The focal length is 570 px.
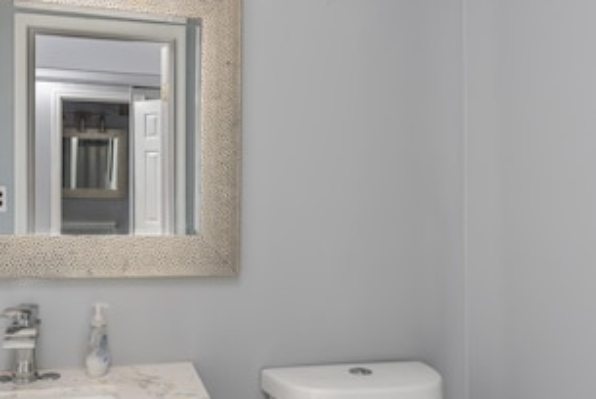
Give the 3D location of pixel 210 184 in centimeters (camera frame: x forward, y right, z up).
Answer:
(142, -23, 4)

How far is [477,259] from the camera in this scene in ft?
5.48

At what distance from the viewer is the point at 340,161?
158cm

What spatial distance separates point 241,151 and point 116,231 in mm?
380

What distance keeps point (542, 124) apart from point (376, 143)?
1.32 feet

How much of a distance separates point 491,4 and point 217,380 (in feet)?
4.06

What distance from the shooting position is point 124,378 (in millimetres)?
1286

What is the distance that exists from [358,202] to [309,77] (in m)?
0.37

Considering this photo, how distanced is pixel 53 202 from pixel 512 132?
117cm

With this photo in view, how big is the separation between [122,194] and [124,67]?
32 centimetres

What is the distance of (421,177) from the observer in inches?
65.7

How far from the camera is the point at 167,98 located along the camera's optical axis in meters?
1.41

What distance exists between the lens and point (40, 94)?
1292 millimetres

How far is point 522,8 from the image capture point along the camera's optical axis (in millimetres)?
1506

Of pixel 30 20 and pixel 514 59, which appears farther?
pixel 514 59

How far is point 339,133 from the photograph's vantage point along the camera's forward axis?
5.17ft

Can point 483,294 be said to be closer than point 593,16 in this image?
No

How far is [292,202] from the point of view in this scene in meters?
1.53

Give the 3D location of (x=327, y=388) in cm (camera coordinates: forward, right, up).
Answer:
(136, 6, -44)

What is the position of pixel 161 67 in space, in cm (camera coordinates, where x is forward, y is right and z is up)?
(140, -35, 34)
